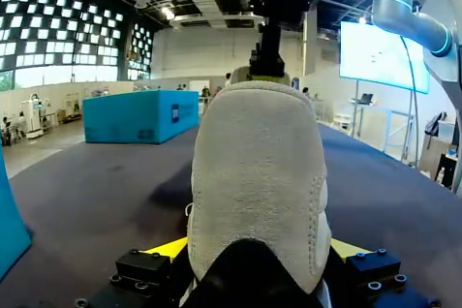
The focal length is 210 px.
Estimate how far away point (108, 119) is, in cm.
45.5
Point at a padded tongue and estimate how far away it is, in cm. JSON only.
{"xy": [260, 191], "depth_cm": 8.4}
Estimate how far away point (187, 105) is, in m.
0.662
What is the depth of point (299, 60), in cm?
613.1
